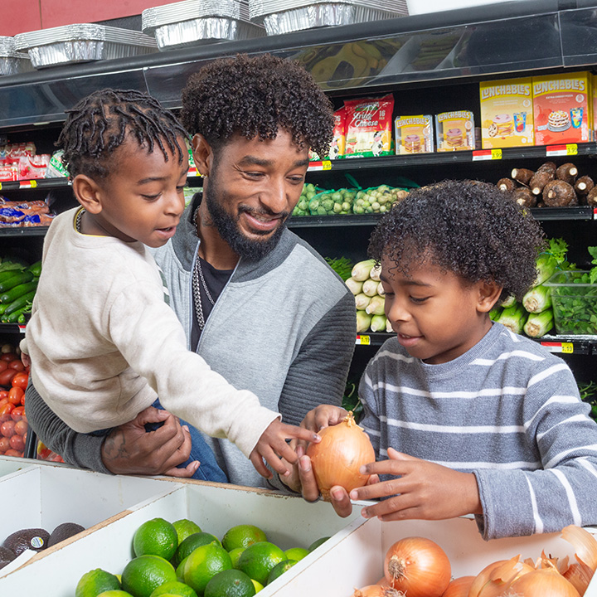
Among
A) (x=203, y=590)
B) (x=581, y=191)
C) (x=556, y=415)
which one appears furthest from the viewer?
(x=581, y=191)

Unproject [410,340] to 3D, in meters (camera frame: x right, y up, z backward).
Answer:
(0.22, -0.08, -1.28)

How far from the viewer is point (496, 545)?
40.1 inches

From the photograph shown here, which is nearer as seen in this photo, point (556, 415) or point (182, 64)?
point (556, 415)

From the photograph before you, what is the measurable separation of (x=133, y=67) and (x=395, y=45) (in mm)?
1290

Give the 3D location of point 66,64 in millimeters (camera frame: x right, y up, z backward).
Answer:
(-1194, 1207, -3406)

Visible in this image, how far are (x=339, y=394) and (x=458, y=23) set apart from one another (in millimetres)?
1594

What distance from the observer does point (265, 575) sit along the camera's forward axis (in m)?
1.00

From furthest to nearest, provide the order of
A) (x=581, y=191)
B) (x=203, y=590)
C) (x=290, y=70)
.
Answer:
(x=581, y=191) > (x=290, y=70) > (x=203, y=590)

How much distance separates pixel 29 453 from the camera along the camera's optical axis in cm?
227

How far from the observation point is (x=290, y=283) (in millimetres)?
1668

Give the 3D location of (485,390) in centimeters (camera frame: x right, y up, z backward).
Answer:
(37, -18, -130)

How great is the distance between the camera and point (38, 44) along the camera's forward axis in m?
3.38

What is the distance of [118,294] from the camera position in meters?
1.10

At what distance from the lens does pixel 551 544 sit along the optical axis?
991mm

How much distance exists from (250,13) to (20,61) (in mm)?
1676

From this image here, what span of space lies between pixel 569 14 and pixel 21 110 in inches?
107

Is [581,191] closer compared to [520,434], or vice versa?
[520,434]

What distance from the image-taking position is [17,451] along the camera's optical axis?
368 cm

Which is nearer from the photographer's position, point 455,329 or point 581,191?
point 455,329

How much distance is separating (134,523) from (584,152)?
2284 mm

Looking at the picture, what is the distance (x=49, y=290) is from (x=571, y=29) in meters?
2.07

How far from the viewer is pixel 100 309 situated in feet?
3.68
